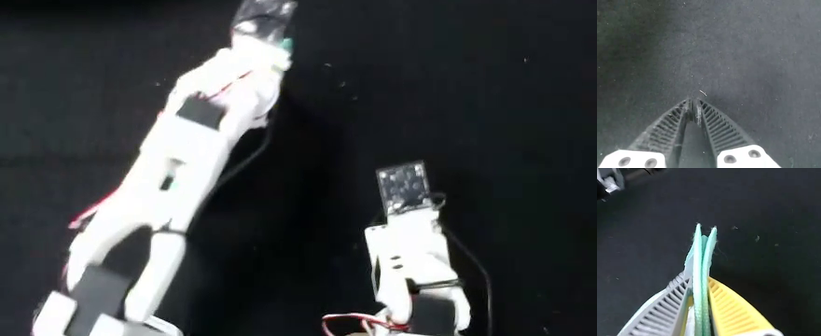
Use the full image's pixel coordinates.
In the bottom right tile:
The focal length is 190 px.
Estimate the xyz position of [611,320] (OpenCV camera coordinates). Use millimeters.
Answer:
(-125, 88, 247)

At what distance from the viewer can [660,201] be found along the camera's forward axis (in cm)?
30.2

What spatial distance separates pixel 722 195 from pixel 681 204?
64 millimetres

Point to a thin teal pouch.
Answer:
(704, 246)

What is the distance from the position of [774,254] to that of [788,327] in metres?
0.090

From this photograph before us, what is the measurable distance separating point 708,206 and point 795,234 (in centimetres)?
13.0

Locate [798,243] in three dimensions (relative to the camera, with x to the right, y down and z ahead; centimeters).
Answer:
(12.1, -1.1, 25.6)

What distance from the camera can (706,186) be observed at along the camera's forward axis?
30.3 centimetres

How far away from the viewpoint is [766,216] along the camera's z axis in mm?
274

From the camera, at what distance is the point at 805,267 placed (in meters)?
0.244

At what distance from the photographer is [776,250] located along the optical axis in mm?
256

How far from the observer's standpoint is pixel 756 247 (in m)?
0.260

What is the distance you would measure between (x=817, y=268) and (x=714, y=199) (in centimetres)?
17.1

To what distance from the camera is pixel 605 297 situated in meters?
0.260

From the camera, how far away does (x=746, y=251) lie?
26.0 cm
